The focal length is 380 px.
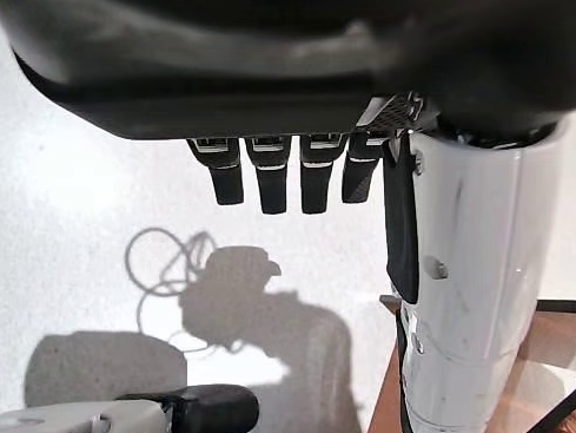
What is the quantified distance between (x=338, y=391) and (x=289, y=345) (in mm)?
91

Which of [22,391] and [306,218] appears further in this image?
[306,218]

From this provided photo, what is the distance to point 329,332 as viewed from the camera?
52.5cm

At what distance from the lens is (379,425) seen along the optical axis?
49.8 centimetres

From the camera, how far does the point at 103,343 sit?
0.45m

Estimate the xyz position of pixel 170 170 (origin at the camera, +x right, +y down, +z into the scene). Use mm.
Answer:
(-168, -65, 550)

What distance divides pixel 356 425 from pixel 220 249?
29.8 centimetres

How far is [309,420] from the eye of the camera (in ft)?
1.57

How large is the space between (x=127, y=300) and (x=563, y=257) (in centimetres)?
69.4

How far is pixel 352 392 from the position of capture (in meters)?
0.51

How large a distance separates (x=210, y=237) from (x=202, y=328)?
0.12 metres

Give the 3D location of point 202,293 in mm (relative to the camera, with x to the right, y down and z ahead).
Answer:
(-115, 102, 503)

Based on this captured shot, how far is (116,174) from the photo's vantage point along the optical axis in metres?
0.53

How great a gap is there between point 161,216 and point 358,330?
319 mm

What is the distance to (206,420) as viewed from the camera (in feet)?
1.39

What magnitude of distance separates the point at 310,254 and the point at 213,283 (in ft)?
0.48

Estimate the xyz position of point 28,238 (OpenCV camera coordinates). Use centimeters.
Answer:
(-32.2, 2.8, 47.6)

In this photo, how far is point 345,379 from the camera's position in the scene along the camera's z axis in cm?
50.9

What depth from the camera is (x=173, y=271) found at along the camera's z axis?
504mm
